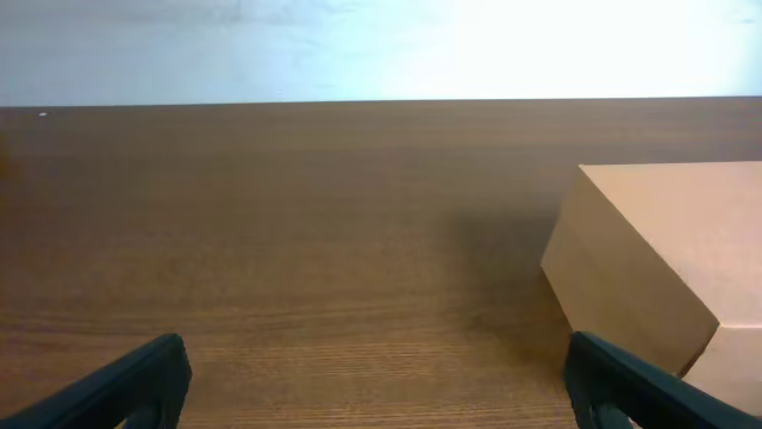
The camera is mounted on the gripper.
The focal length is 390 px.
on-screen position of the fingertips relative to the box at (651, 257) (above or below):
Below
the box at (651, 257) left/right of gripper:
Right
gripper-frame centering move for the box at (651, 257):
5.6 in to the right, 1.4 in down
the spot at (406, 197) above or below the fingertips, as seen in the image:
Above
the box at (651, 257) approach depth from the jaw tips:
3.9 in
